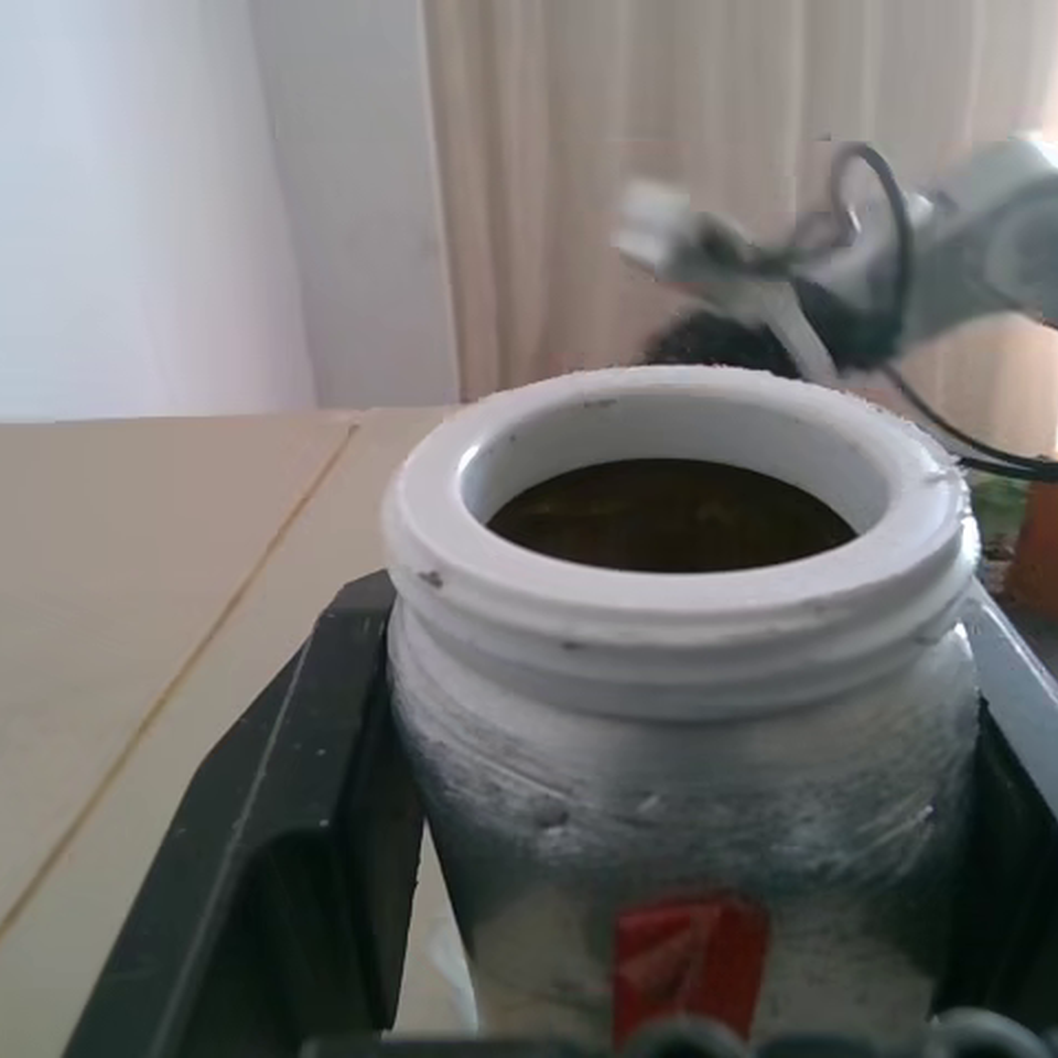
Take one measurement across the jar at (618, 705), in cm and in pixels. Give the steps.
Actual size ≈ 4.4 cm
Edge pixels: (395, 711), (977, 698)
Apparent size = √((977 - 395)² + (711 - 698)²) = 582 px
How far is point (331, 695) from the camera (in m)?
0.068
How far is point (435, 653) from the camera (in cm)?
6.2
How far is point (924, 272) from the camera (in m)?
0.324
